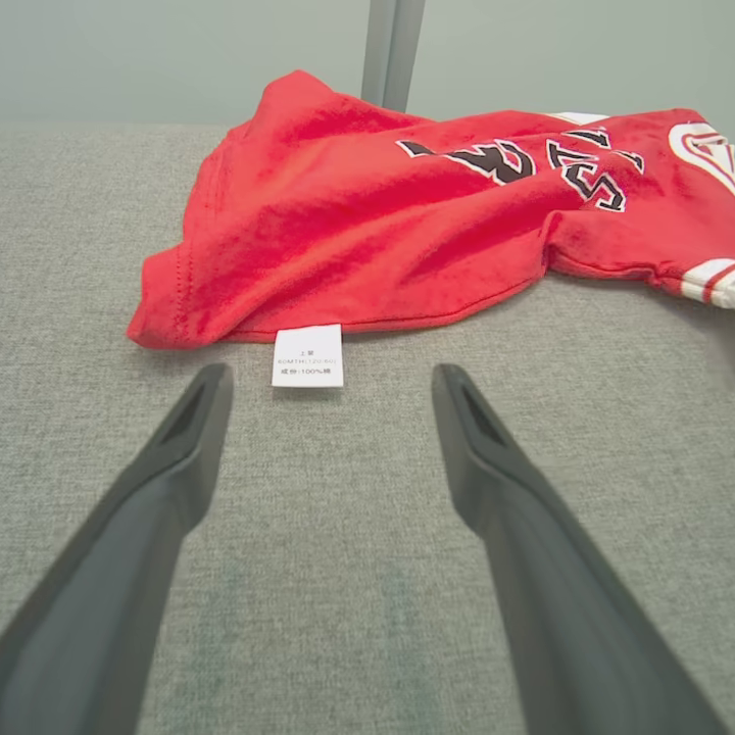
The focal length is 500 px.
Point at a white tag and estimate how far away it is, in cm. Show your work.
Position in the image: (305, 358)
Opposite edges: (273, 358), (341, 355)
Span in pixels = √((341 - 273)² + (358 - 355)²) = 68 px
Actual span ≈ 2.5 cm
Distance from the camera = focal length · actual span / span in pixels = 500 · 2.5 / 68 = 18.4 cm
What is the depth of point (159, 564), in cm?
7.1
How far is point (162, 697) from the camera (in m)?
0.124
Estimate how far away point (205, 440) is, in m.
0.084
